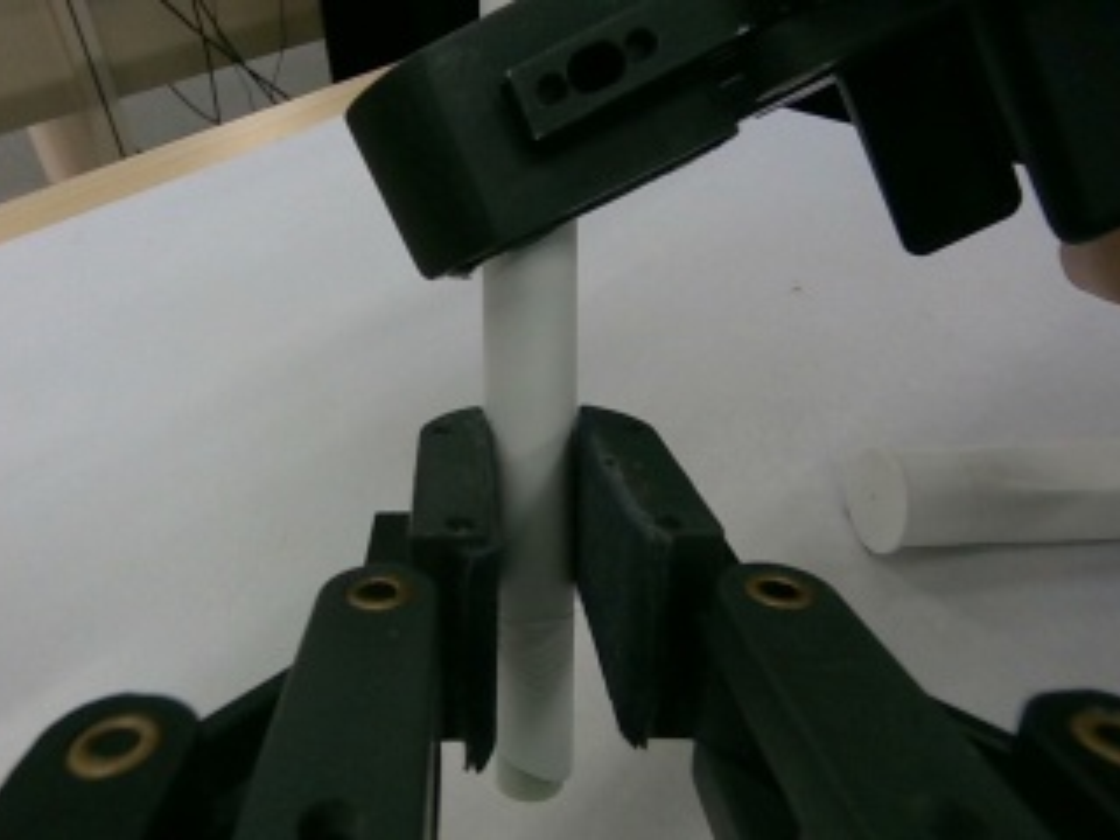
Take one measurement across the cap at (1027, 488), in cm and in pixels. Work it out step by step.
Physical size ≈ 2.4 cm
Edges: (1026, 445), (1030, 543)
Size in pixels = √((1030 − 1026)² + (543 − 445)²) = 98 px
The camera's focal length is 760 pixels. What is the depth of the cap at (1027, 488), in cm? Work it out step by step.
Depth = focal length × physical size ÷ size in pixels = 760 × 2.4 ÷ 98 = 18.6 cm
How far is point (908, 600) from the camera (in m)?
0.18
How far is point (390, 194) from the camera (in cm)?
9.5
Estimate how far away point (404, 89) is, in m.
0.09
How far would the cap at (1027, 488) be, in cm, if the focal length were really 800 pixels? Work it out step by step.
Depth = focal length × physical size ÷ size in pixels = 800 × 2.4 ÷ 98 = 19.6 cm
